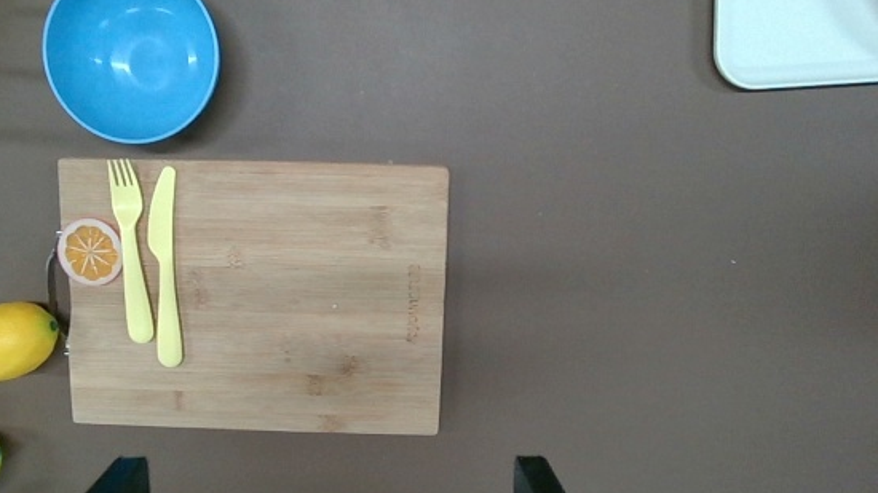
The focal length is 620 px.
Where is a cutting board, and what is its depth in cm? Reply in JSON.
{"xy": [288, 294], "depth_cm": 53.1}
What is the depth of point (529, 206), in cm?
52.7
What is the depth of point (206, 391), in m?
0.547
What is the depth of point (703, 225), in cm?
52.7
